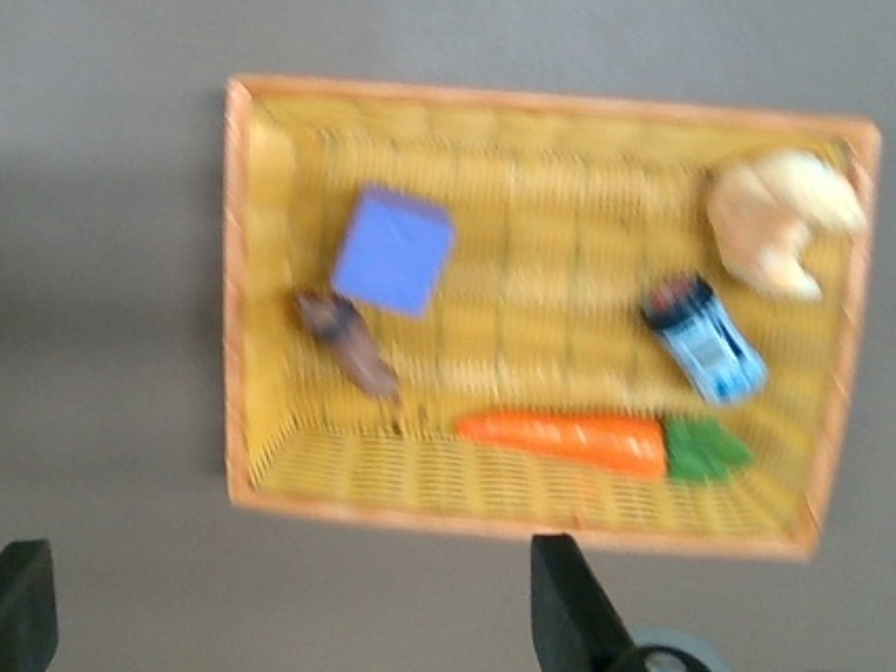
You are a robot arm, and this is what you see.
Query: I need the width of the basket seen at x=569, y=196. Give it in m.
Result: 0.395 metres
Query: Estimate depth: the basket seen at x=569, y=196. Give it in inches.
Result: 21.6 inches
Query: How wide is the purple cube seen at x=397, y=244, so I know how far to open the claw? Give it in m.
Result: 0.061 metres
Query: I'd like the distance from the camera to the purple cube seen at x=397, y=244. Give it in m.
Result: 0.503 metres
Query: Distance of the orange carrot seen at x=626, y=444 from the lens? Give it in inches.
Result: 21.8 inches
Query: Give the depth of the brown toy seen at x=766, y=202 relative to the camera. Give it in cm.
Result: 48.8 centimetres
